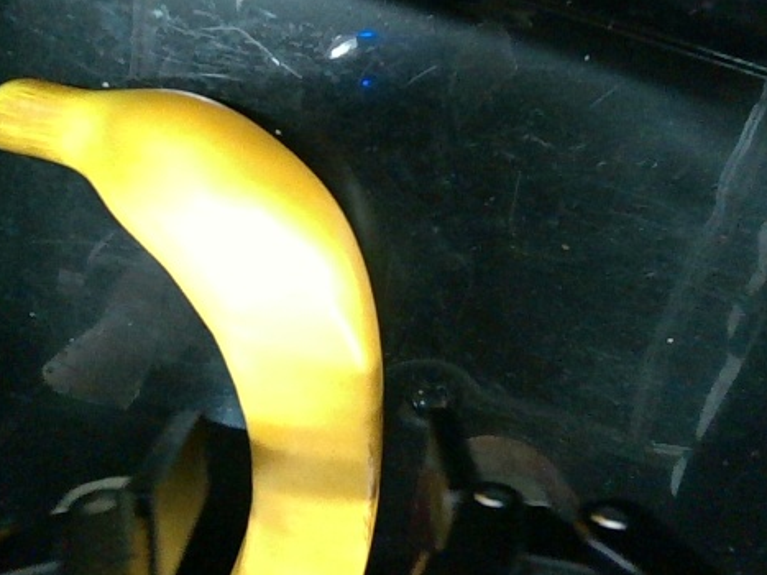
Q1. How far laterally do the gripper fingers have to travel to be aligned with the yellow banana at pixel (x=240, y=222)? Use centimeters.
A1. 1.4 centimeters left

